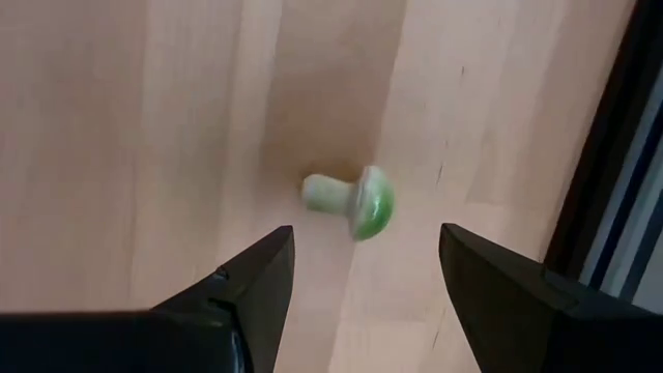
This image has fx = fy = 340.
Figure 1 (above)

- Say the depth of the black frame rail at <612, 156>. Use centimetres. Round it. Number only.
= 15
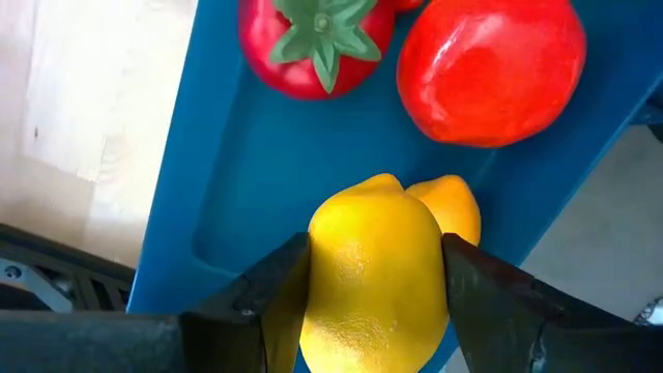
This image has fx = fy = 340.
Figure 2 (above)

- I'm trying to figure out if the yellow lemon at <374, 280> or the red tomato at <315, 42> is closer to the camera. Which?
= yellow lemon
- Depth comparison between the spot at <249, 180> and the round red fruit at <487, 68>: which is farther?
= spot at <249, 180>
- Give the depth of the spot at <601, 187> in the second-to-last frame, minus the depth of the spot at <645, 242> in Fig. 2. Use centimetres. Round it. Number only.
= -12
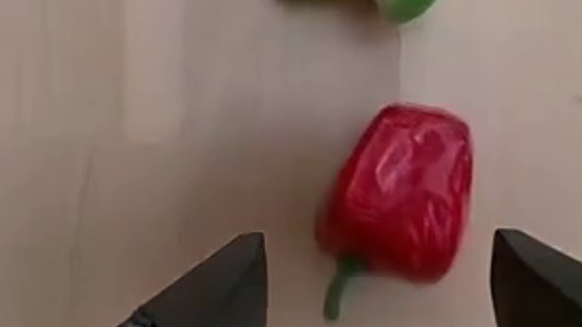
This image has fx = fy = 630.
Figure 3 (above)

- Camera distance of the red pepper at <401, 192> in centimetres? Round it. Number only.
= 11
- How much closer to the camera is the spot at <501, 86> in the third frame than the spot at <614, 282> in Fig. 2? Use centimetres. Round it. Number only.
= 15
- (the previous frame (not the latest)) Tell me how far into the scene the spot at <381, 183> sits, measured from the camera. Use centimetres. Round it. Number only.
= 11
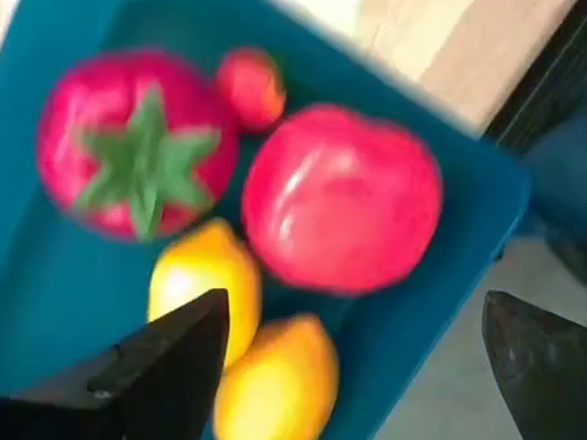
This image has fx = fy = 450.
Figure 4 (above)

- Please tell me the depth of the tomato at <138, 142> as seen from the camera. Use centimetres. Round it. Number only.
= 15
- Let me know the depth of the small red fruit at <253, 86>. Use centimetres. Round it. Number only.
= 18
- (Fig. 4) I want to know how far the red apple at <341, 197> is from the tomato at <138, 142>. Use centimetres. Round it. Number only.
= 7
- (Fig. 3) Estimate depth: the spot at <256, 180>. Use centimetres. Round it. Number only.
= 14
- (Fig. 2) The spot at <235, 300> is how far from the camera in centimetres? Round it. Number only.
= 6
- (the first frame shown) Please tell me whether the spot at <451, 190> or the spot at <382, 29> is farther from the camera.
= spot at <451, 190>
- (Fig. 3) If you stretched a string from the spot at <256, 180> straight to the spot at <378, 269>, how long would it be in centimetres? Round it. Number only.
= 3
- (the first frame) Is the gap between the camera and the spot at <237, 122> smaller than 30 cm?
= yes
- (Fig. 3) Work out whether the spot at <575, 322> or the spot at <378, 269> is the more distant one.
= spot at <378, 269>
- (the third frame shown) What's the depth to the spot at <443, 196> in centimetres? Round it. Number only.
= 12
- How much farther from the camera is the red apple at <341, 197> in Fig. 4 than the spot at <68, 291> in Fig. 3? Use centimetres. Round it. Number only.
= 4
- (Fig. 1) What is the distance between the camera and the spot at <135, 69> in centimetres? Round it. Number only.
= 12
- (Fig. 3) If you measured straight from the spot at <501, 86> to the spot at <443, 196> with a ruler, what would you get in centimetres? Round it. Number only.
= 4
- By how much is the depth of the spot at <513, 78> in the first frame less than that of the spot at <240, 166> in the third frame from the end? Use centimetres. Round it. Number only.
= 8
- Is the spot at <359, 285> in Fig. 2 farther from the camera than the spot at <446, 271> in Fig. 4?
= no
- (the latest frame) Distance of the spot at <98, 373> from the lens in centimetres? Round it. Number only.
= 6
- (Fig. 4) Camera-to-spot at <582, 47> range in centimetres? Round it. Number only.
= 23
